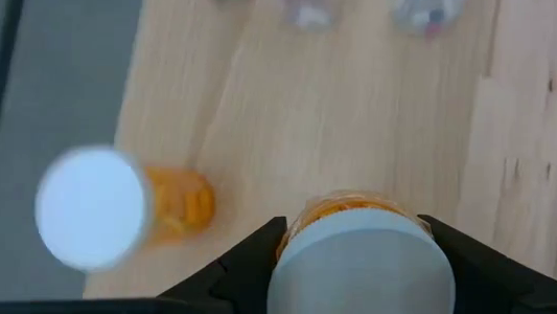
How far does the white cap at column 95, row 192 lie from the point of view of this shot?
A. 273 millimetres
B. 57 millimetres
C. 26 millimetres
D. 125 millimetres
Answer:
D
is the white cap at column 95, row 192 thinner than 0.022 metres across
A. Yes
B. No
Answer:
B
